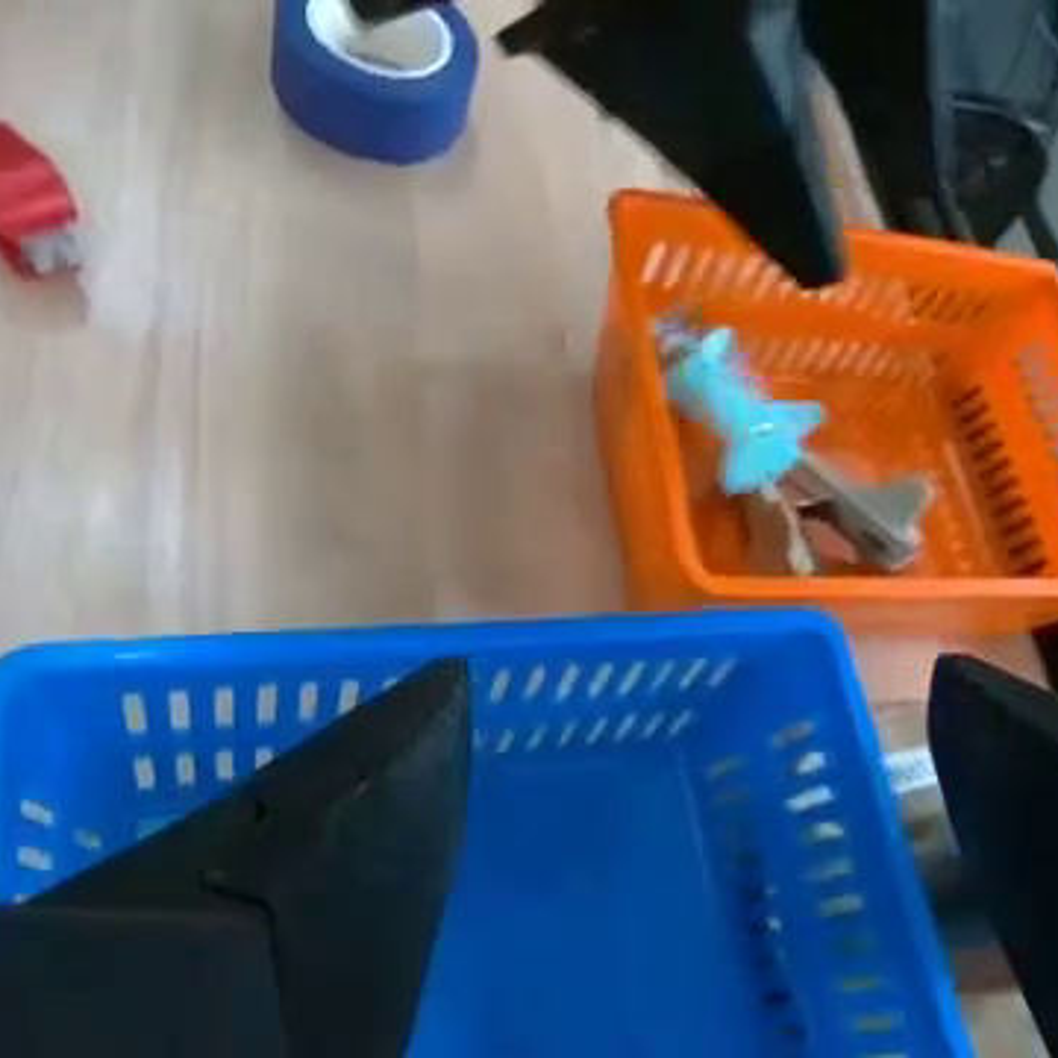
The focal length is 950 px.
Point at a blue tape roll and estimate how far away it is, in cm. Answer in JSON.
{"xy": [377, 92], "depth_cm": 27.8}
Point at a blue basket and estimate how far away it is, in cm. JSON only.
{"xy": [689, 915], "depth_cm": 21.1}
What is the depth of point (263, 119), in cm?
28.6
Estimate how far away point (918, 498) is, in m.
0.257
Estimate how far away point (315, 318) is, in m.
0.258
